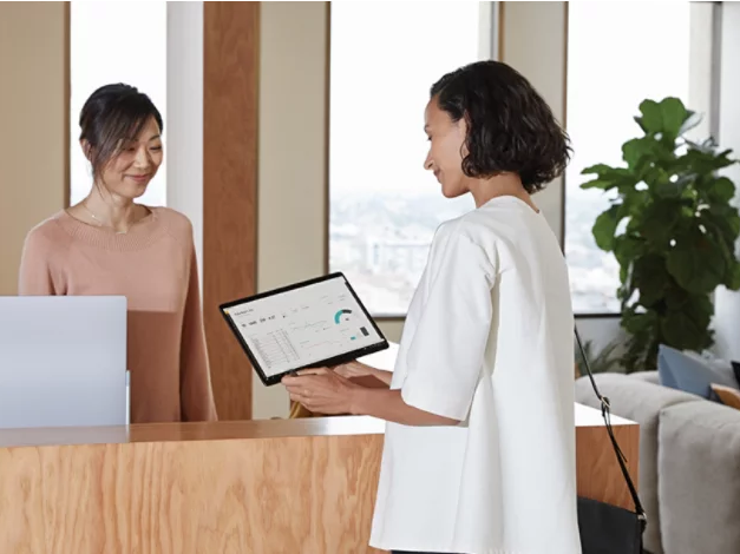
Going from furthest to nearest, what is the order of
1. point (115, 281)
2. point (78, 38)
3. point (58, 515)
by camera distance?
point (78, 38) → point (115, 281) → point (58, 515)

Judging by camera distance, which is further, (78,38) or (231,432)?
(78,38)

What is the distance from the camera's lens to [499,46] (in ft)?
21.0

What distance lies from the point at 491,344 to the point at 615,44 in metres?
5.62

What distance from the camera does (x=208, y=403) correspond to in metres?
2.60

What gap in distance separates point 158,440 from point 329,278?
44cm

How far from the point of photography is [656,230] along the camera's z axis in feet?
19.9

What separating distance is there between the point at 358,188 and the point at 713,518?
3255 mm

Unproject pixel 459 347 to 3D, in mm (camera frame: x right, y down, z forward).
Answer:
(133, 104, 1516)

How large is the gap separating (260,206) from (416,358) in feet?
14.8

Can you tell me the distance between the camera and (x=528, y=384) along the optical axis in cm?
155

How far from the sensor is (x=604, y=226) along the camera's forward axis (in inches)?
247

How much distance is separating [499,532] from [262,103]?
4712mm

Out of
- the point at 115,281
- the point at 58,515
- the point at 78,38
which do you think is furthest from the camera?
the point at 78,38

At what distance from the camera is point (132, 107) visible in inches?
98.5

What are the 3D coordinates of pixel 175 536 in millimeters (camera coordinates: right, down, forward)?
(-357, 478, 1876)

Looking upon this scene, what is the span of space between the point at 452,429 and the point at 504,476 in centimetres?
11

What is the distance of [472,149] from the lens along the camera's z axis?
5.31 ft

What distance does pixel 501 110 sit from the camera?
161 cm

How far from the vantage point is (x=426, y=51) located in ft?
21.1

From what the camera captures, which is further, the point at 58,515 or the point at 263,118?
the point at 263,118

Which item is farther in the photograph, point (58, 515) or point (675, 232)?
point (675, 232)

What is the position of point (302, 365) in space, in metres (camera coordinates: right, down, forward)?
(-0.12, 0.16, 1.82)
